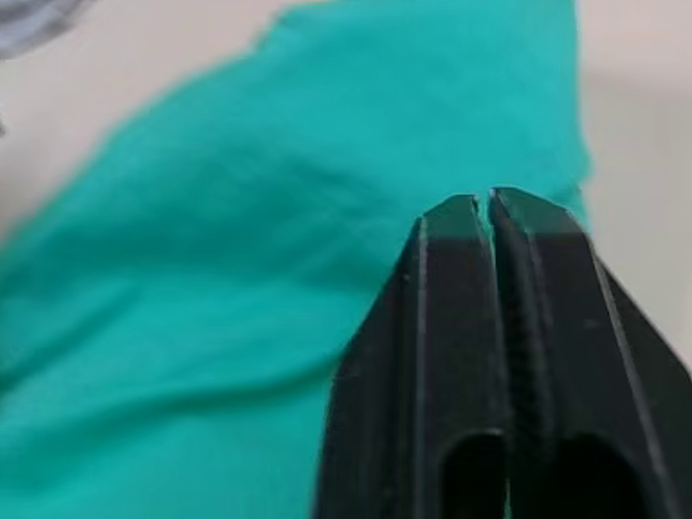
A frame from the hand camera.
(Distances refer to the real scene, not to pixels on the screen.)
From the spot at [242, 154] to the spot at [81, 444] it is 0.066 m.
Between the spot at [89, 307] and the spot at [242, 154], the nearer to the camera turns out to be the spot at [242, 154].
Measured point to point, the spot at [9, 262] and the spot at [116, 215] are 0.042 m apart.
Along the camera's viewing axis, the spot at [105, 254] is 0.164 m out.
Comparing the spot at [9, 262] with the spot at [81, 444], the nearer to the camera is the spot at [81, 444].
